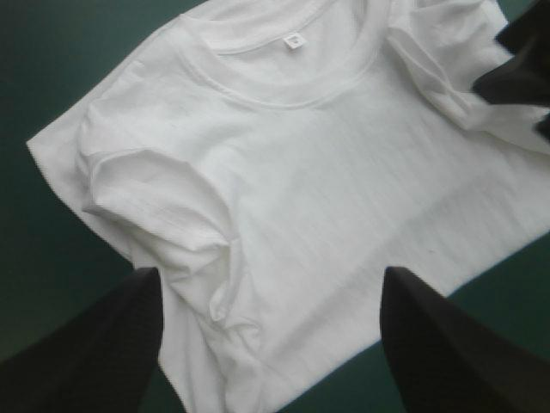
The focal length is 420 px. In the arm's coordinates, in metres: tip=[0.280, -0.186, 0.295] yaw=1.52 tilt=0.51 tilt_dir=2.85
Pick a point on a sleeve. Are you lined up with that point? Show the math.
Sleeve: at (155, 198)
Going straight down, the gripper lands at: (240, 263)
Offset right in the image ≈ -0.056 m
Offset up in the image ≈ 0.046 m
Image right, in the arm's axes = (cos(yaw), sin(yaw)) = (cos(1.52), sin(1.52)) = (0.051, 0.999)
Image up, in the arm's axes = (-sin(yaw), cos(yaw)) = (-0.999, 0.051)
Move = offset right · image right + offset up · image up = -0.056 · (0.051, 0.999) + 0.046 · (-0.999, 0.051) = (-0.049, -0.054) m
Goal = tip + move = (0.280, -0.186) + (-0.049, -0.054) = (0.231, -0.240) m
Distance to move = √((-0.049)² + (-0.054)²) = 0.073 m
Lined up (within 0.02 m)? 0.073 ≥ 0.02, so no
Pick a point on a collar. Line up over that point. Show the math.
Collar: at (292, 86)
Going straight down, the gripper lands at: (240, 263)
Offset right in the image ≈ 0.048 m
Offset up in the image ≈ 0.142 m
Image right, in the arm's axes = (cos(yaw), sin(yaw)) = (cos(1.52), sin(1.52)) = (0.051, 0.999)
Image up, in the arm's axes = (-sin(yaw), cos(yaw)) = (-0.999, 0.051)
Move = offset right · image right + offset up · image up = 0.048 · (0.051, 0.999) + 0.142 · (-0.999, 0.051) = (-0.139, 0.055) m
Goal = tip + move = (0.280, -0.186) + (-0.139, 0.055) = (0.141, -0.131) m
Distance to move = √((-0.139)² + 0.055²) = 0.149 m
Lined up before moving (within 0.02 m)? 0.149 ≥ 0.02, so no
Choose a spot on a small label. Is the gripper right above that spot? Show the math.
Small label: at (294, 40)
Going straight down, the gripper lands at: (240, 263)
Offset right in the image ≈ 0.051 m
Offset up in the image ≈ 0.182 m
Image right, in the arm's axes = (cos(yaw), sin(yaw)) = (cos(1.52), sin(1.52)) = (0.051, 0.999)
Image up, in the arm's axes = (-sin(yaw), cos(yaw)) = (-0.999, 0.051)
Move = offset right · image right + offset up · image up = 0.051 · (0.051, 0.999) + 0.182 · (-0.999, 0.051) = (-0.179, 0.060) m
Goal = tip + move = (0.280, -0.186) + (-0.179, 0.060) = (0.101, -0.126) m
Distance to move = √((-0.179)² + 0.060²) = 0.189 m
Lined up (within 0.02 m)? 0.189 ≥ 0.02, so no
